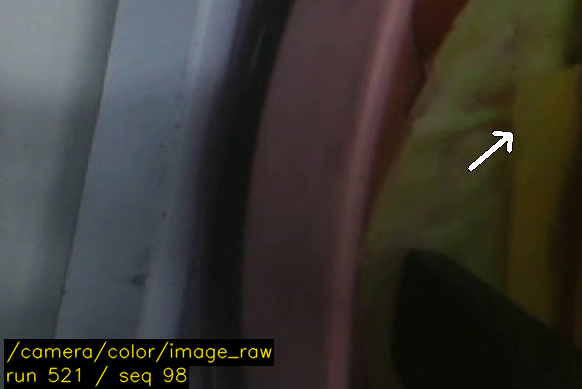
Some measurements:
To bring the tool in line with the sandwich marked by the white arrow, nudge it right.
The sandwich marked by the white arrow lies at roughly 11.9 centimetres from the camera.
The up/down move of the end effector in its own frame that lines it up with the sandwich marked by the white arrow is 2.7 centimetres up.
